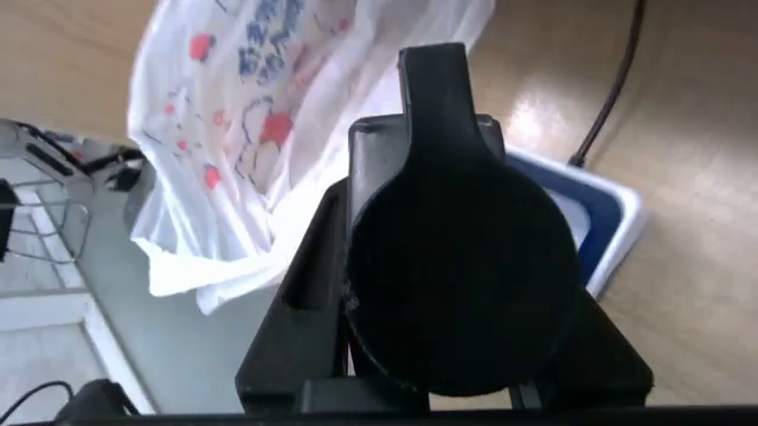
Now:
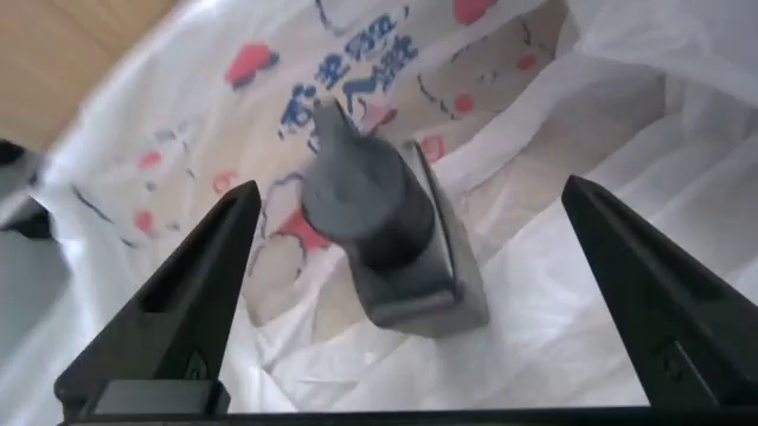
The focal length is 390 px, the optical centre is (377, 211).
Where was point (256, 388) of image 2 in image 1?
[264, 222]
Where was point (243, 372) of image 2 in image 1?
[257, 216]
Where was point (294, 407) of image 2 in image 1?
[286, 226]
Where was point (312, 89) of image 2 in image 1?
[251, 48]
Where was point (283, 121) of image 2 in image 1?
[241, 73]
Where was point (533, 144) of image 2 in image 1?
[378, 36]
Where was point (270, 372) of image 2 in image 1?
[271, 212]
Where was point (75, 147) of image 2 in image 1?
[136, 110]
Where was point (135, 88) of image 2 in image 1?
[149, 74]
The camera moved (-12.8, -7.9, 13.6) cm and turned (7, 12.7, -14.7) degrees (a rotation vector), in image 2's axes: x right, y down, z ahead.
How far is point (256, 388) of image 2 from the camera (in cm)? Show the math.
In image 1: (264, 222)
Lens distortion: small
With the camera's turn undone = (264, 222) rotated by (-7, -12.7, 14.7) degrees = (156, 229)
Shift in y = 229 - 388 = -159 px
Pixels from centre = 229 - 211 = 18 px
Depth = (focal length * move down - pixels from centre * move ahead) / shift = (390 * (-7.9) - 18 * 13.6) / (-159) = (-3081 - 244.8) / (-159) = -3325.8 / (-159) = 20.9 cm
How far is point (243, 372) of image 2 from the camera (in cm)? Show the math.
In image 1: (257, 216)
Lens distortion: small
With the camera's turn undone = (257, 216) rotated by (-7, -12.7, 14.7) degrees = (150, 221)
Shift in y = 221 - 372 = -151 px
Pixels from centre = 221 - 211 = 10 px
Depth = (focal length * move down - pixels from centre * move ahead) / shift = (390 * (-7.9) - 10 * 13.6) / (-151) = (-3081 - 136) / (-151) = -3217 / (-151) = 21.3 cm
